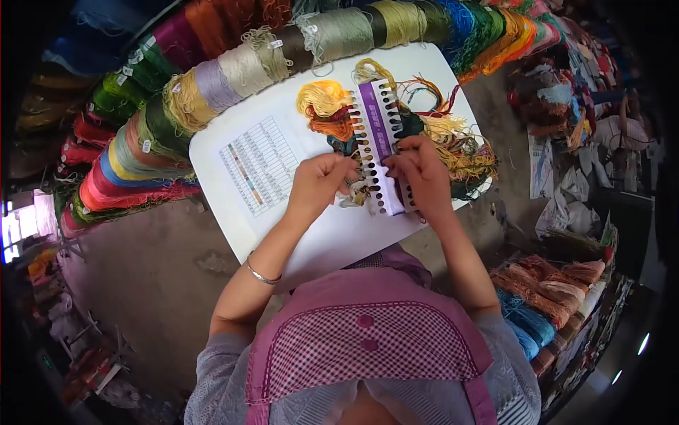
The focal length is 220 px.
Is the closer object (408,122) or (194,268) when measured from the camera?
(408,122)

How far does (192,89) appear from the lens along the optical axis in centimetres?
27.1

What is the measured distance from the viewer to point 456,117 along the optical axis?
38.0 centimetres

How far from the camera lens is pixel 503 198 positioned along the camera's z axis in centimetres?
128.6

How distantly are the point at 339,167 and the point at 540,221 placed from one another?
2040 millimetres

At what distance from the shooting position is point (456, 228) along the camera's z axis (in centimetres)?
29.7

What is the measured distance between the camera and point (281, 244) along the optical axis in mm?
300

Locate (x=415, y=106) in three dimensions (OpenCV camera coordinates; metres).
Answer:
(0.156, -0.211, 0.375)

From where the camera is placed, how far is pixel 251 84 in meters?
0.312

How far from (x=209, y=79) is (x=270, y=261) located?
31.7 cm

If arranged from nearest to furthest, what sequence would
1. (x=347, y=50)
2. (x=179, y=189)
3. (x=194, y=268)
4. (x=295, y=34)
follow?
(x=295, y=34) → (x=347, y=50) → (x=179, y=189) → (x=194, y=268)

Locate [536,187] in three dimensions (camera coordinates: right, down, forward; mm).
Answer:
(1709, -225, 1266)

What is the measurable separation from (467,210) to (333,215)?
126.9 centimetres

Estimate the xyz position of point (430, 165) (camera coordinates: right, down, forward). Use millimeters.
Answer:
(134, -69, 286)

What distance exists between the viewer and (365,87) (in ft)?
1.127

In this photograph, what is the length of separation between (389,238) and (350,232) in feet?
0.267

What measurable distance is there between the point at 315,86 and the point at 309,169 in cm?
16.2

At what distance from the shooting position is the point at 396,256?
0.494m

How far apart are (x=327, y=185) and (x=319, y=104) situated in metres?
0.148

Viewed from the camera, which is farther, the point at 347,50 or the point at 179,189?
the point at 179,189

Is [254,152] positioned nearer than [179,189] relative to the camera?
Yes

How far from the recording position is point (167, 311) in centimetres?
129.9

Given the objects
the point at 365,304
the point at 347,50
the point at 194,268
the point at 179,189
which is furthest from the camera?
the point at 194,268
